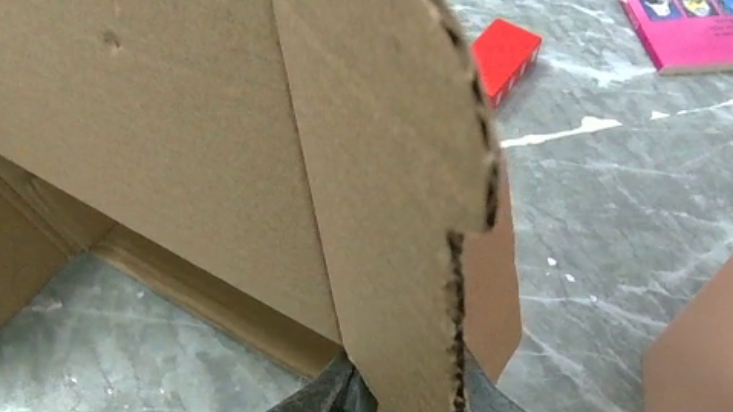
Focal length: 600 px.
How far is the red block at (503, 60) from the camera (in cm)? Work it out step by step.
Physical size ≈ 3.1 cm
Endpoints: (478, 39), (521, 75)
Size in the image = √((521 - 478)² + (75 - 39)²) = 56 px
Distance from the camera = focal length × physical size / size in the image = 600 × 3.1 / 56 = 33.2 cm
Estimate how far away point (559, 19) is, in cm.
35.5
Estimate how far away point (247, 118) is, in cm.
9.8
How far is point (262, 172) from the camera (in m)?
0.105
